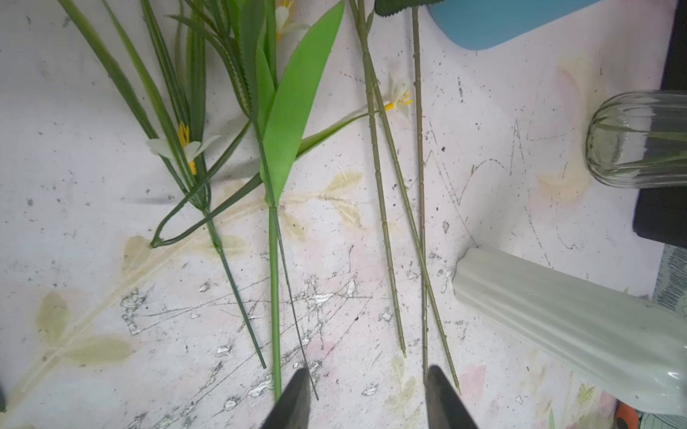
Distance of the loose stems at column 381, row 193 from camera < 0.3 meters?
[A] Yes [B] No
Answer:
A
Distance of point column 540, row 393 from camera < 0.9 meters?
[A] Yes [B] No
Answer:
A
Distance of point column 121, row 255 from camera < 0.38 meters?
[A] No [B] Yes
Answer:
B
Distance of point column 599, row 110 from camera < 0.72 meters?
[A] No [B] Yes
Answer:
B
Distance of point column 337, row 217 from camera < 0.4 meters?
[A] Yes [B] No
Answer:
A
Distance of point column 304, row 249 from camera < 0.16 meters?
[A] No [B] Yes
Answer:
A
